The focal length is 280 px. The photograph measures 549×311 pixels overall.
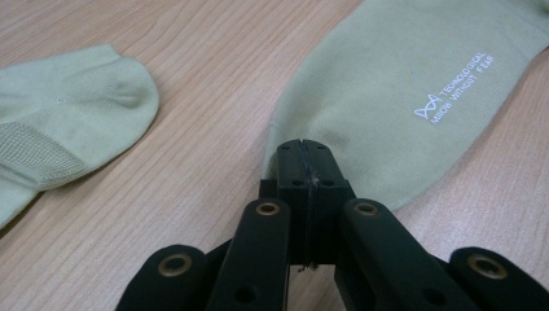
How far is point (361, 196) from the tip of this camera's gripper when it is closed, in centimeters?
2.9

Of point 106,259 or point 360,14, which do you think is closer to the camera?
point 106,259

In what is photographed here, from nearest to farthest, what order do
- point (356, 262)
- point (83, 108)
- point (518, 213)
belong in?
1. point (356, 262)
2. point (518, 213)
3. point (83, 108)

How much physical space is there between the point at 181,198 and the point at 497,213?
0.395ft

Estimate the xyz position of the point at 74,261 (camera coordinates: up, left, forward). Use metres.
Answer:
(-0.040, 0.077, 0.107)

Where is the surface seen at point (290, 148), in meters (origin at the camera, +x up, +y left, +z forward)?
(0.003, -0.005, 0.097)

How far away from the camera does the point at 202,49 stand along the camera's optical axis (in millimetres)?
155

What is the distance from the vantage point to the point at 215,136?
0.13 metres

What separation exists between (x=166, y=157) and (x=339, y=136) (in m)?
0.08

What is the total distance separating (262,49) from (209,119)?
5.0 centimetres

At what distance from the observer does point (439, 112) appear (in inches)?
4.13

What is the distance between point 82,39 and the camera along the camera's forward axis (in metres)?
0.17

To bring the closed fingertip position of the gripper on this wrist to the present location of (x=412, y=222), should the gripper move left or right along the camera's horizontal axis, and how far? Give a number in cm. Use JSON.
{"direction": "right", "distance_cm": 4.0}

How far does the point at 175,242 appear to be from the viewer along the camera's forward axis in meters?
0.11

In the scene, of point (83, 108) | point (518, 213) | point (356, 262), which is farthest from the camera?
point (83, 108)

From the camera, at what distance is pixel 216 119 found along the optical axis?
0.13m

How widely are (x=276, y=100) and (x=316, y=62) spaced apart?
1.00 inches

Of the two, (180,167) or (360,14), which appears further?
(360,14)

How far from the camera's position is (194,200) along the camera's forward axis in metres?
0.11

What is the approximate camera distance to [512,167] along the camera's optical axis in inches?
4.30

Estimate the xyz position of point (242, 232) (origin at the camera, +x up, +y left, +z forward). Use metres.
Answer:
(-0.017, 0.007, 0.063)

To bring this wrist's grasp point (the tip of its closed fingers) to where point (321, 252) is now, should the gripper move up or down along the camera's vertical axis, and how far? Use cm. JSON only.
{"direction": "down", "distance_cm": 1.9}

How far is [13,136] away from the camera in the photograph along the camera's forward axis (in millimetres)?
119

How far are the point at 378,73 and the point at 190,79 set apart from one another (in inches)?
3.60

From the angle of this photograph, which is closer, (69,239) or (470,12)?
(69,239)

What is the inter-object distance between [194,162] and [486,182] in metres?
0.12

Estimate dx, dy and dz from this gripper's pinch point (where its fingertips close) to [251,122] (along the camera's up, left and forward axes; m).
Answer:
(0.023, 0.020, 0.016)
